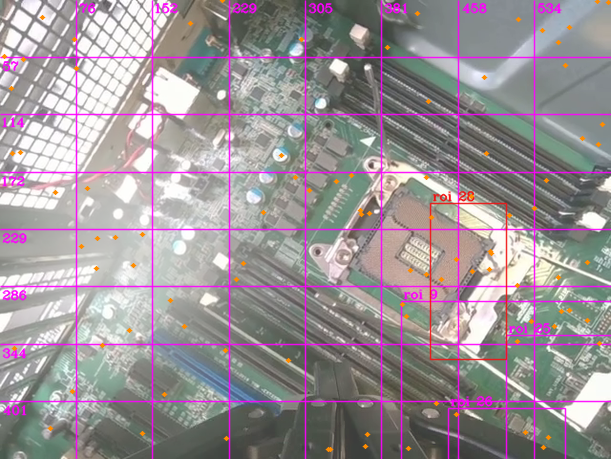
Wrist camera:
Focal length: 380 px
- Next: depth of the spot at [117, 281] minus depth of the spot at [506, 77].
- ~31 mm
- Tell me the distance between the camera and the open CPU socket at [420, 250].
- ~205 mm
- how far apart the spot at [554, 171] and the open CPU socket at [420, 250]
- ~81 mm
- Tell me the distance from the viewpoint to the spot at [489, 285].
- ~195 mm
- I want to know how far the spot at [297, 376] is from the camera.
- ~201 mm
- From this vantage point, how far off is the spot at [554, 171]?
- ~198 mm
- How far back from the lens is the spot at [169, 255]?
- ~213 mm
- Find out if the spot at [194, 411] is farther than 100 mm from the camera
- yes
